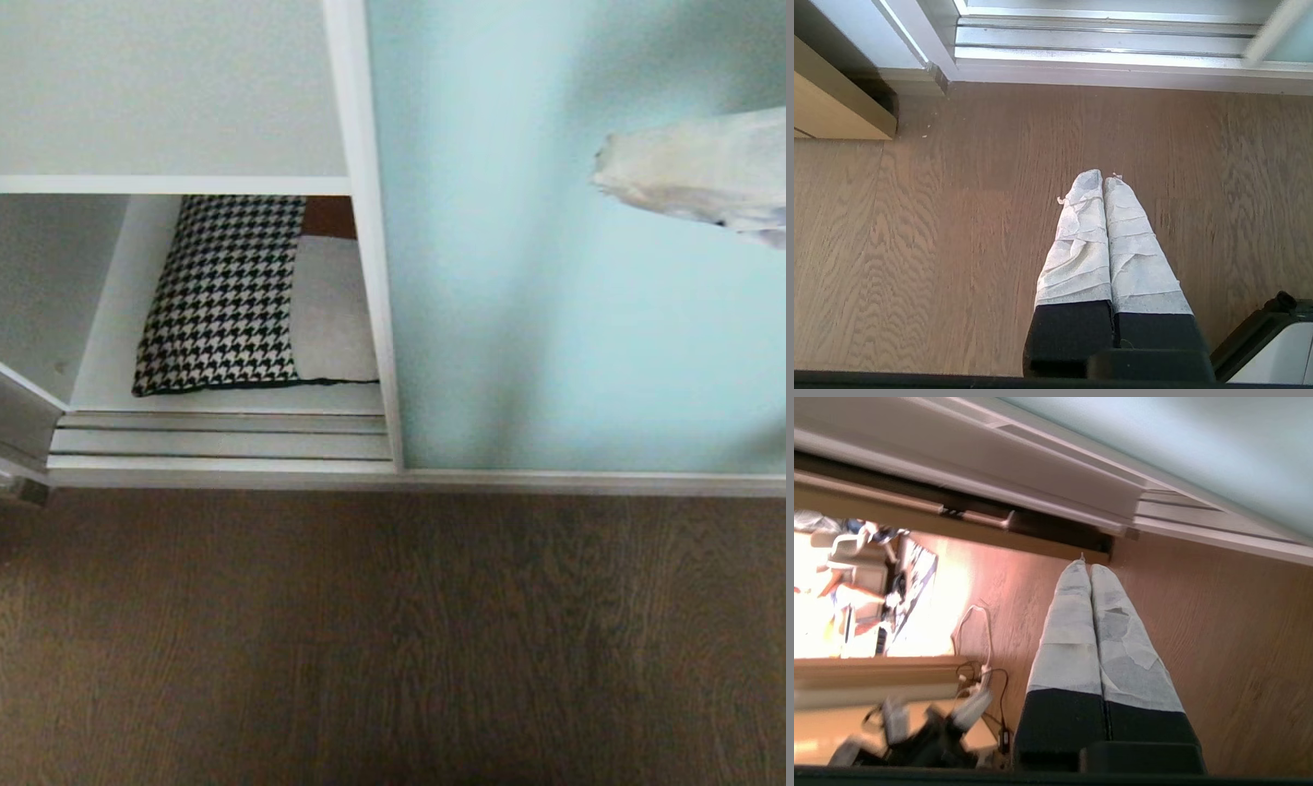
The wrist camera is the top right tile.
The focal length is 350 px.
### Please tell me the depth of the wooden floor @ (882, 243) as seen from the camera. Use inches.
It's roughly 26.8in from the lens.

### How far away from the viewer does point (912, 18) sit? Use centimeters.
The camera is 54.9cm from point (912, 18).

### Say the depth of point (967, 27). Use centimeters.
68.7cm, roughly.

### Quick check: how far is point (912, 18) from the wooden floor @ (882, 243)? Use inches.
15.9in or so.

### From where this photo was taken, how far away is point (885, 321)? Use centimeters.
Approximately 65.0cm.

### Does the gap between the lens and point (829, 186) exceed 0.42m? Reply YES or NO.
YES

